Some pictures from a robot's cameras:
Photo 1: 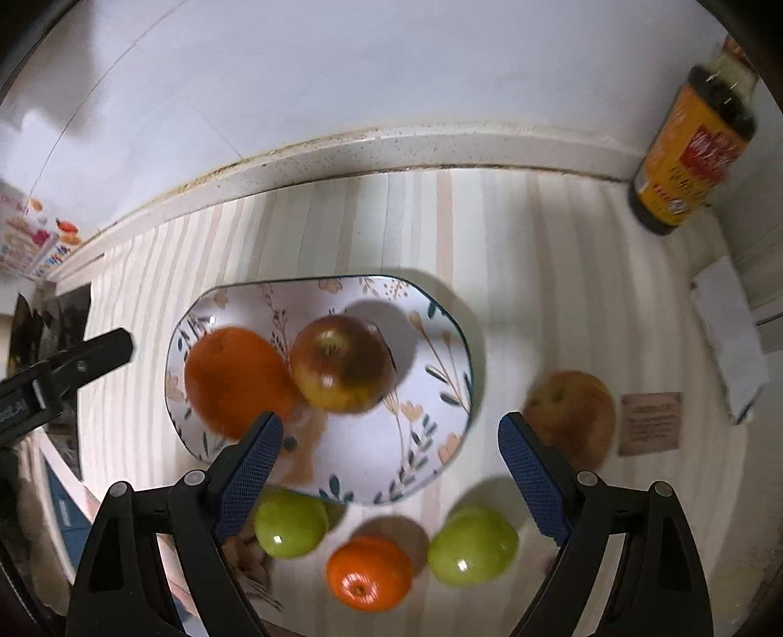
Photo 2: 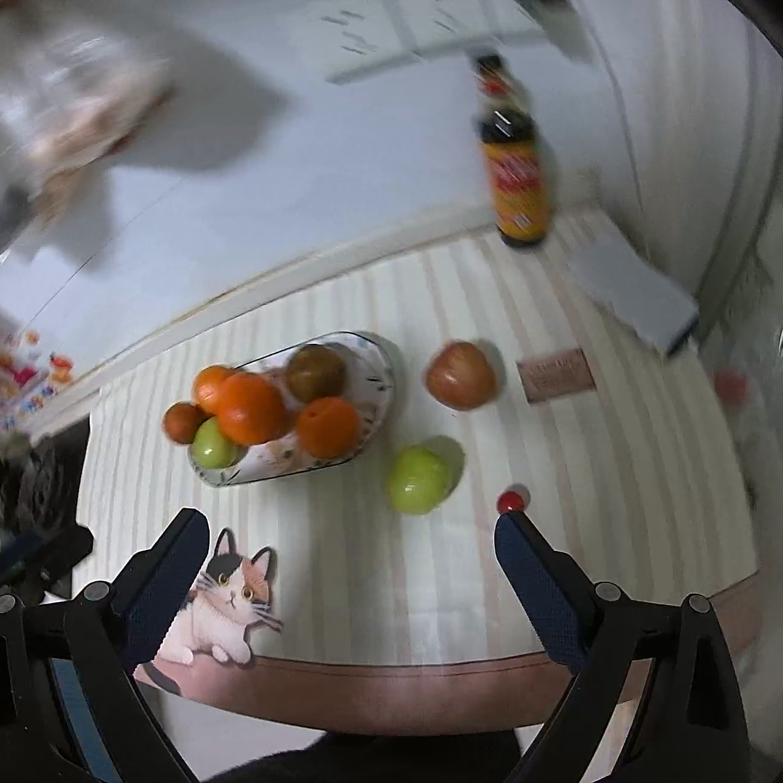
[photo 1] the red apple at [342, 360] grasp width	0.058 m.
